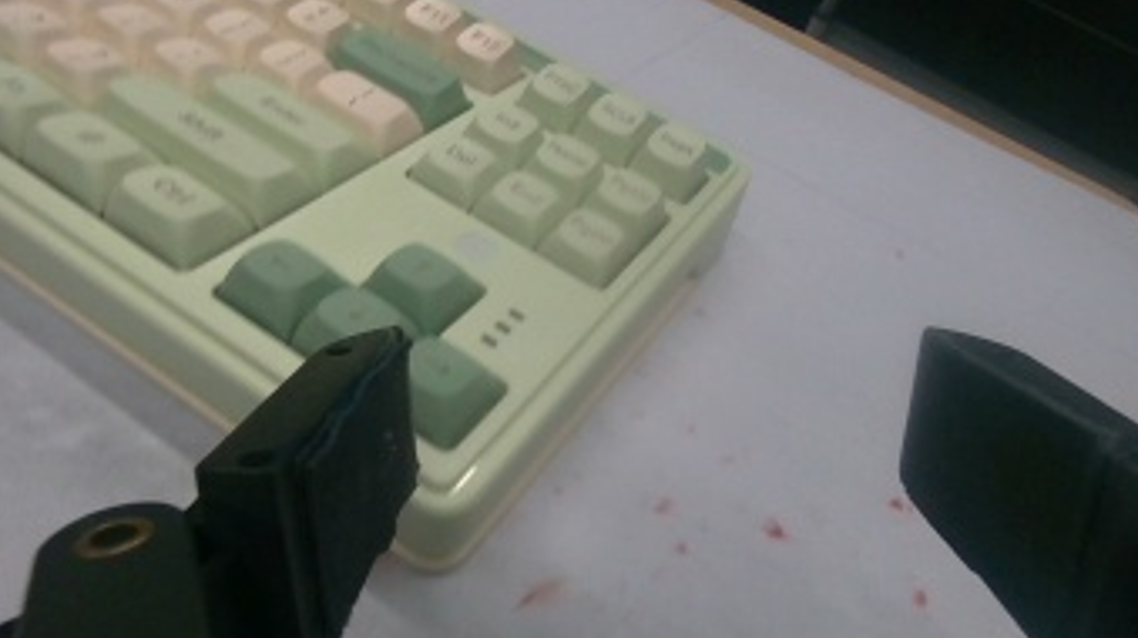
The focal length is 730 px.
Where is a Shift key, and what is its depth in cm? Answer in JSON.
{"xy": [186, 132], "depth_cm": 15.6}
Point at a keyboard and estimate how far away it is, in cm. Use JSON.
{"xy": [270, 159], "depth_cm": 15.7}
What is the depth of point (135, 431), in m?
0.139
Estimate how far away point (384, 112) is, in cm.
18.1
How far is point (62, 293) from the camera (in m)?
0.145
